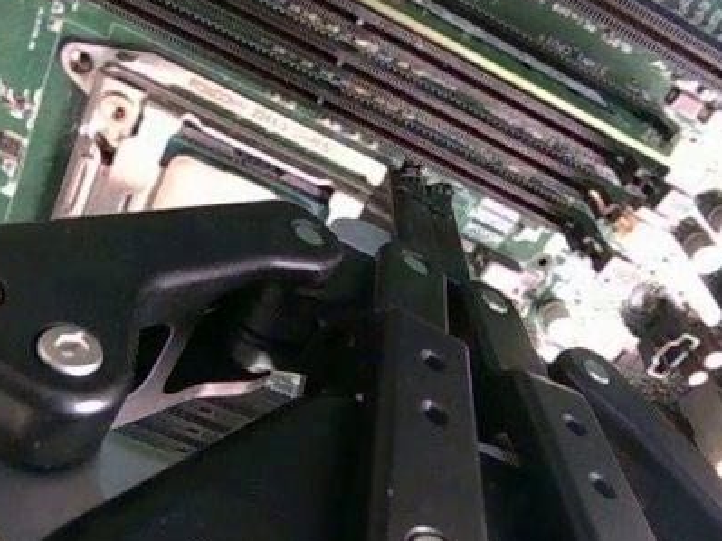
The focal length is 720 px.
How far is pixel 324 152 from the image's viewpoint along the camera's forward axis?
0.573ft

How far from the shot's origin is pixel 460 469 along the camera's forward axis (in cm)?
7.6

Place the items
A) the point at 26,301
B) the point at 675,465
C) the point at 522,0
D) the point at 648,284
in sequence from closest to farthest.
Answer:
the point at 26,301, the point at 675,465, the point at 522,0, the point at 648,284

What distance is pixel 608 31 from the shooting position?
158mm

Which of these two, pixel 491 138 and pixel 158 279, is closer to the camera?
pixel 158 279

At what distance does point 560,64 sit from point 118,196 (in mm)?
110

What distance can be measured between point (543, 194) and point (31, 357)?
138mm

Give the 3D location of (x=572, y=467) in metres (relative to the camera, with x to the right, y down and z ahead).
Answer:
(0.025, 0.023, 0.084)

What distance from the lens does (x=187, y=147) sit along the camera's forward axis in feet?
0.56

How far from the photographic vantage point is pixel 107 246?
89mm

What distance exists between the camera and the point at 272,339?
109mm

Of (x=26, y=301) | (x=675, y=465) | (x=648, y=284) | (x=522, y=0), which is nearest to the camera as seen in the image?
(x=26, y=301)

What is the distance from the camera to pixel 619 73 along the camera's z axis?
16.4cm

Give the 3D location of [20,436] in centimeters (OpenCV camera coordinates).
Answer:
(-3.2, 1.6, 6.8)

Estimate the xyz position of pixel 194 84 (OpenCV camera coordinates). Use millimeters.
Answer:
(-39, -43, 166)

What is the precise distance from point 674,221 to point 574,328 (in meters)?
0.04

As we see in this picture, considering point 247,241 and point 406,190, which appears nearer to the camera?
point 247,241

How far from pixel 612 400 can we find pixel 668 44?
0.08m

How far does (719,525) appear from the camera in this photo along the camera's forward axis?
9.5cm

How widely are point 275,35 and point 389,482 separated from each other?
11.5cm

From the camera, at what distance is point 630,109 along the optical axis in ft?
0.53

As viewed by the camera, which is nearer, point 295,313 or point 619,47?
point 295,313

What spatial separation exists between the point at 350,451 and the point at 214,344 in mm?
36
